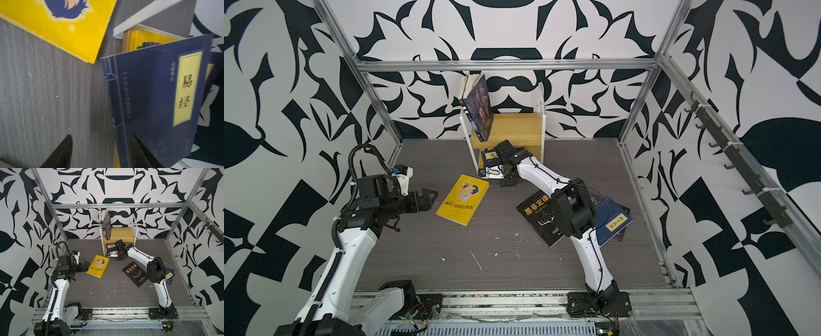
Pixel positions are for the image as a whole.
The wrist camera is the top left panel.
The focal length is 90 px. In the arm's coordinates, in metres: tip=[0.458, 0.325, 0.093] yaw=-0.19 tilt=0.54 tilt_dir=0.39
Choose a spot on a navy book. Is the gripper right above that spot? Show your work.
Navy book: at (155, 102)
Spot straight below the gripper: (80, 109)
Gap right in the picture ~ 0.074 m
Gap up in the picture ~ 0.025 m
Picture right, in the arm's axes = (cos(yaw), sin(yaw)) = (cos(-0.19), sin(-0.19)) = (0.982, -0.189)
Picture up, in the arm's axes = (-sin(yaw), cos(yaw)) = (0.189, 0.982)
Move = gap right * picture right + gap up * picture up = 0.074 * (0.982, -0.189) + 0.025 * (0.189, 0.982) = (0.077, 0.011) m
Target = tip + move = (0.458, 0.325) + (0.077, 0.011) = (0.535, 0.336) m
Distance to move = sqrt(0.077**2 + 0.011**2) = 0.078 m
Lined up (within 0.02 m)? 0.078 >= 0.02, so no
